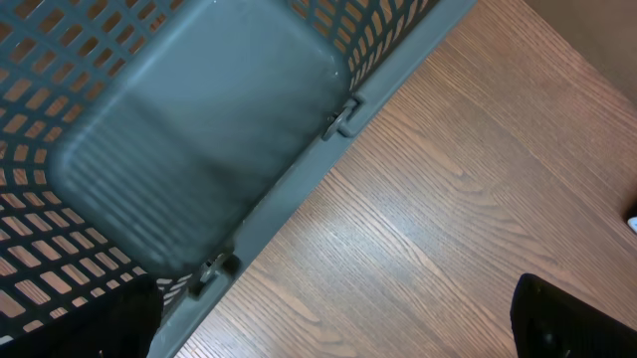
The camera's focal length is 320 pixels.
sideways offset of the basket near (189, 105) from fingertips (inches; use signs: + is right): -7
